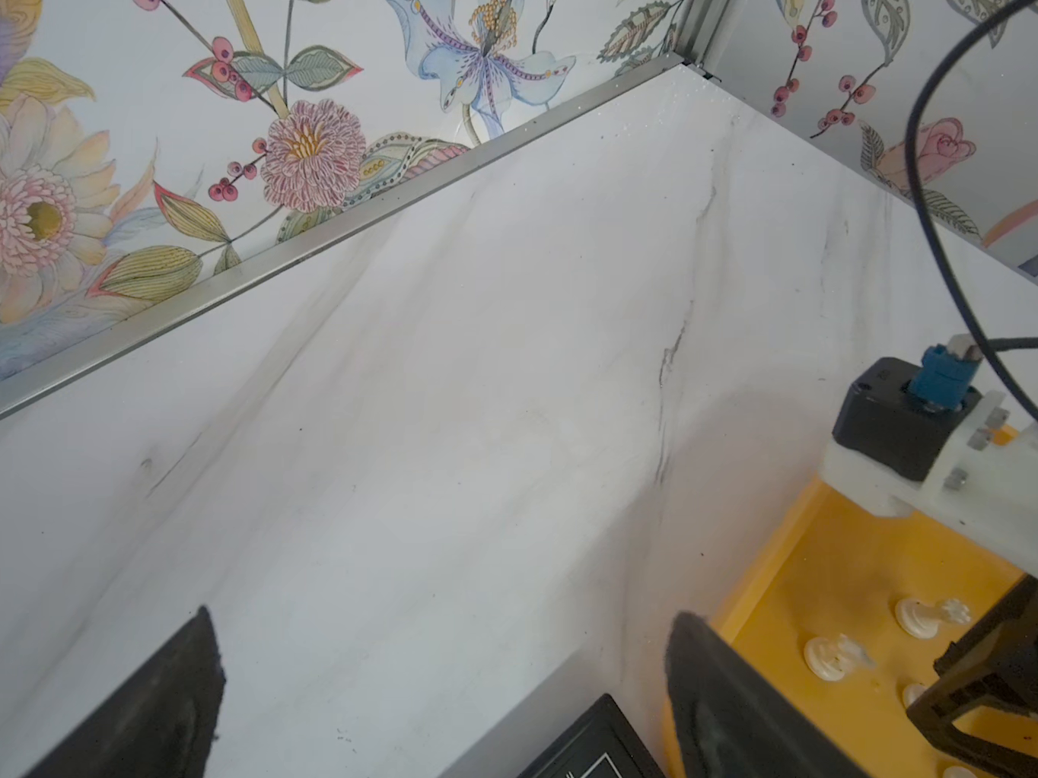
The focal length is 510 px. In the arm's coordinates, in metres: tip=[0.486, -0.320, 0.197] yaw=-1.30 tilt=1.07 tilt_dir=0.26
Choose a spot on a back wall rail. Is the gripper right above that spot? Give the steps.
Back wall rail: at (195, 298)
Going straight down, the gripper lands at: (427, 700)
Offset right in the image ≈ -0.170 m
Offset up in the image ≈ 0.230 m
Image right, in the arm's axes = (cos(yaw), sin(yaw)) = (cos(-1.30), sin(-1.30)) = (0.267, -0.964)
Image up, in the arm's axes = (-sin(yaw), cos(yaw)) = (0.964, 0.267)
Move = offset right × image right + offset up × image up = -0.170 × (0.267, -0.964) + 0.230 × (0.964, 0.267) = (0.176, 0.225) m
New position = tip + move = (0.486, -0.320) + (0.176, 0.225) = (0.662, -0.095) m
Length of the move = √(0.176² + 0.225²) = 0.286 m
Lined up (within 0.02 m)? 0.286 ≥ 0.02, so no
